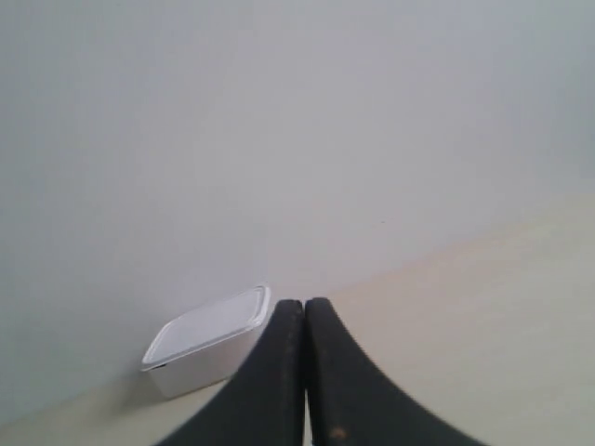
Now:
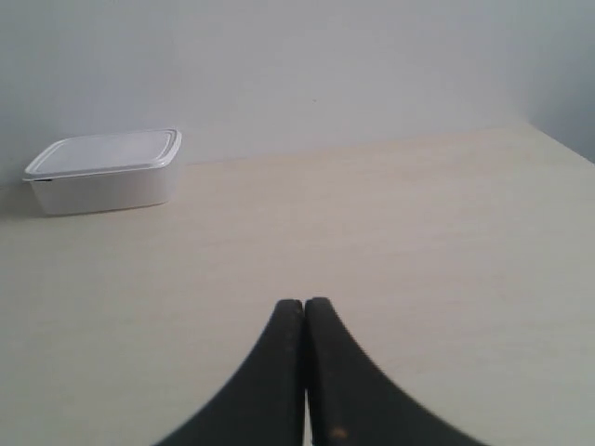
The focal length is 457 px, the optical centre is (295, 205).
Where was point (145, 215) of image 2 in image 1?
hidden
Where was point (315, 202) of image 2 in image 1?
[411, 324]
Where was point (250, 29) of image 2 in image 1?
[306, 181]
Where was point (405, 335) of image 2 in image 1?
out of view
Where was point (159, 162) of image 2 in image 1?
[254, 321]
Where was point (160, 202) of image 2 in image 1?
hidden
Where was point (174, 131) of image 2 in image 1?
[262, 287]
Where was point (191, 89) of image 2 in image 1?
[269, 246]
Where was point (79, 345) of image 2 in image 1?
out of view
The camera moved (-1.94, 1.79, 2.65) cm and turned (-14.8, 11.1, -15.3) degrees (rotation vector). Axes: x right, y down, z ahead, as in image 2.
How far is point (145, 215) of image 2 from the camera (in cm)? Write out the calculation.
Match in image 1: hidden, so can't triangulate
Estimated depth ~ 59.0 cm
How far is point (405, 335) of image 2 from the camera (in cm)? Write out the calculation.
Match in image 1: out of view, so can't triangulate
Estimated depth ~ 37.6 cm
